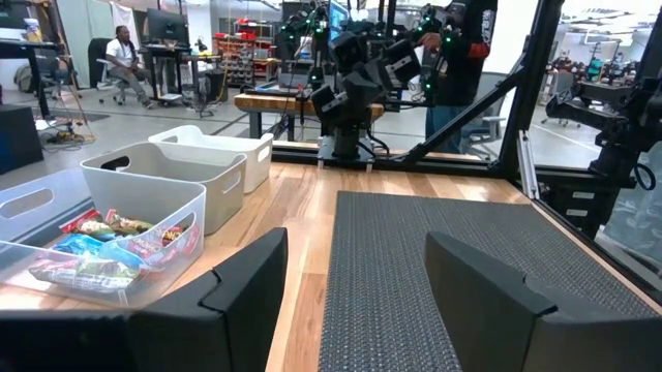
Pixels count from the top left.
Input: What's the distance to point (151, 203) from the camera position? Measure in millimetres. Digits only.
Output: 448
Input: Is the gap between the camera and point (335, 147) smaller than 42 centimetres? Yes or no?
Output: No
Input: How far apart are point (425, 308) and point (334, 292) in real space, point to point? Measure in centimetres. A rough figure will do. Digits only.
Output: 10
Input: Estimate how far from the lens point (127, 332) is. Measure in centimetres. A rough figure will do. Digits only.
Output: 3
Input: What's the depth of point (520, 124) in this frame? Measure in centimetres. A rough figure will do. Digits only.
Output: 72
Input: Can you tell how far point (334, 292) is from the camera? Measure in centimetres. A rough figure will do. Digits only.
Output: 37
